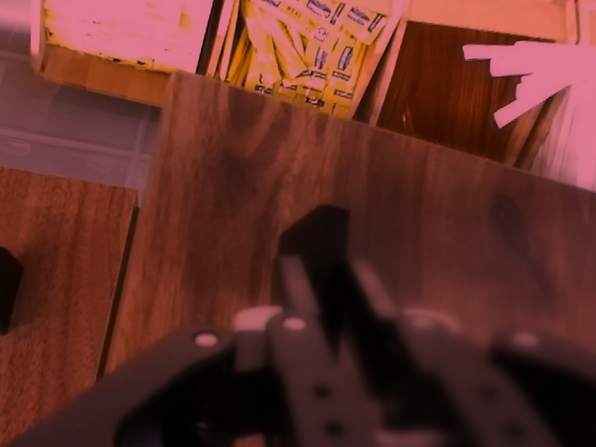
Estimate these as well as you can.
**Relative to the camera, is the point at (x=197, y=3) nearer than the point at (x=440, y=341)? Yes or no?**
no

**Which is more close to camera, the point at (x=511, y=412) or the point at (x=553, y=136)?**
the point at (x=511, y=412)

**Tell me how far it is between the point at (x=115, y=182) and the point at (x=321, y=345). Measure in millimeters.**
593 millimetres

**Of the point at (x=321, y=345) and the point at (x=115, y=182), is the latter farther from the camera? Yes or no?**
yes

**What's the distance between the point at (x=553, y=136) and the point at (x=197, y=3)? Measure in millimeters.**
367 millimetres

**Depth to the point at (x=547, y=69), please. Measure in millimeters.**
619 millimetres

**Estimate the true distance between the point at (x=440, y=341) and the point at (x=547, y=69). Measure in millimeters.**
557 millimetres

